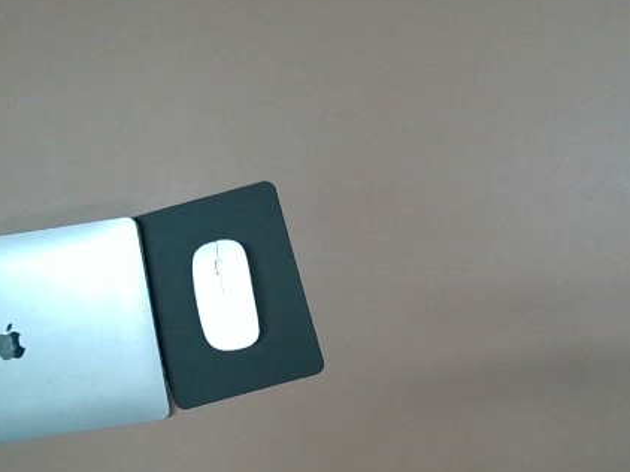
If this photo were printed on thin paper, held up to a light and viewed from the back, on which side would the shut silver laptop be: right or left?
right
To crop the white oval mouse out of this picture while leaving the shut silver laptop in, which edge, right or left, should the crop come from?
right
